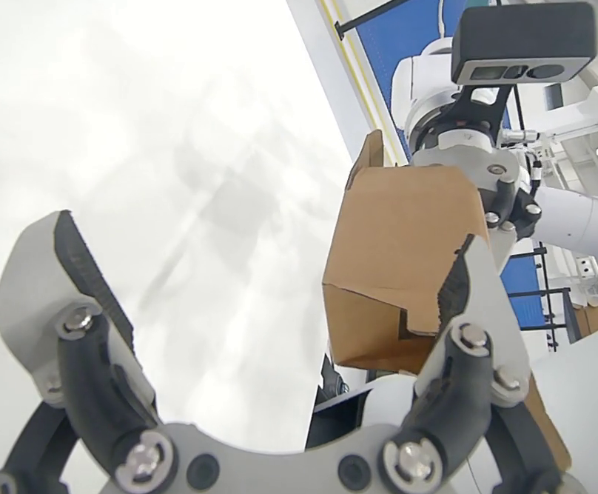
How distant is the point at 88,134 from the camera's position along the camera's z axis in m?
0.25

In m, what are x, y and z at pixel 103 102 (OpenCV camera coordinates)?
(-0.157, -0.115, 0.266)

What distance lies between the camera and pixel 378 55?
286.9 centimetres

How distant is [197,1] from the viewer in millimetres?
388

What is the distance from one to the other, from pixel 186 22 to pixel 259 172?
19.1 centimetres

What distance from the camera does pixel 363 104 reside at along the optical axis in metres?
3.22

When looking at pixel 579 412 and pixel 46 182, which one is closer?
pixel 46 182

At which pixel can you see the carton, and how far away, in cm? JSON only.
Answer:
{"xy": [401, 248], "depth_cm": 18.2}

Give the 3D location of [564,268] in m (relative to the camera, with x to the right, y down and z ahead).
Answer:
(2.947, 0.240, 3.967)

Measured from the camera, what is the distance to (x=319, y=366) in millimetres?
526

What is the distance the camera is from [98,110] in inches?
10.33

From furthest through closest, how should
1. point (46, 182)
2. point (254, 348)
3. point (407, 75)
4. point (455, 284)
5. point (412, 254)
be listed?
point (254, 348), point (407, 75), point (46, 182), point (412, 254), point (455, 284)

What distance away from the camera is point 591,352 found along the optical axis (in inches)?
17.69

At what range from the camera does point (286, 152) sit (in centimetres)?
53.3

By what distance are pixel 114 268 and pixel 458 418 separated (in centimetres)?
25.4

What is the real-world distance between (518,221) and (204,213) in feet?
0.88

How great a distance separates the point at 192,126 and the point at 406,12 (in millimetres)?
2930
